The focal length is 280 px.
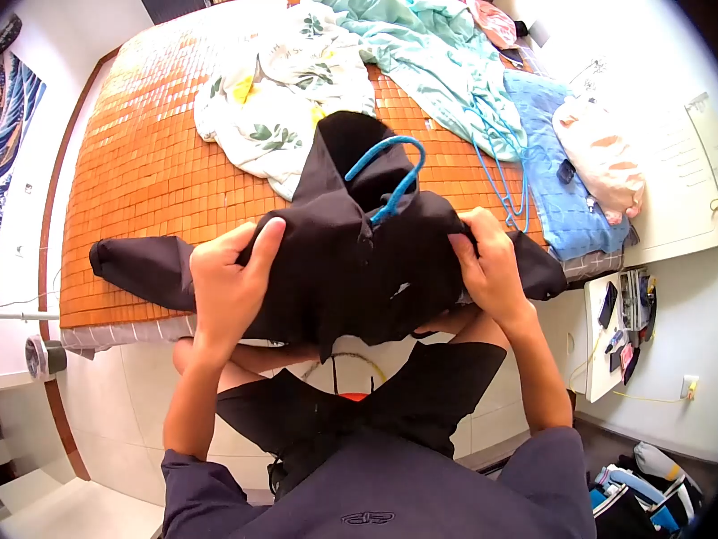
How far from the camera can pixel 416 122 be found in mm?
688

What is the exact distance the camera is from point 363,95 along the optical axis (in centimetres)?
66.4

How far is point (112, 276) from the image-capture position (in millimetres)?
501

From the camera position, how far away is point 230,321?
228mm

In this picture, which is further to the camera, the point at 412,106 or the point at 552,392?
the point at 412,106

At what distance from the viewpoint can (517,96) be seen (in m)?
0.667

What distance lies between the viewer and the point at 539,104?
656 millimetres

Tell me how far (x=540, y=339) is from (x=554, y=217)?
526 mm

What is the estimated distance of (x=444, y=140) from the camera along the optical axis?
2.245 feet

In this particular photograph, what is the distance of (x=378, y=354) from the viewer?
128.2cm

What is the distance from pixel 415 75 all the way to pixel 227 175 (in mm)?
613

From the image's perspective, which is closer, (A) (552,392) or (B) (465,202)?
(A) (552,392)

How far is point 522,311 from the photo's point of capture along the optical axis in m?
0.284

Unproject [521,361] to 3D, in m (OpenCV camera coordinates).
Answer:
(0.218, 0.120, 0.308)

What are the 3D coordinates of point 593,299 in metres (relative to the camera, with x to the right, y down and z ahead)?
(0.790, 0.092, 0.673)

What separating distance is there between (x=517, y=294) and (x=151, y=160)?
92.1cm

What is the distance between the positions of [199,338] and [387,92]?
2.581 feet

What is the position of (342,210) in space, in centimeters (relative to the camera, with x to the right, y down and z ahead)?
(-1.4, -5.2, 24.0)

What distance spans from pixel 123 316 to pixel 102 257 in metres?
0.167

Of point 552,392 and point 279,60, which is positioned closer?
point 552,392

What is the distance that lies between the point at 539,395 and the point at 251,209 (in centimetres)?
66.8
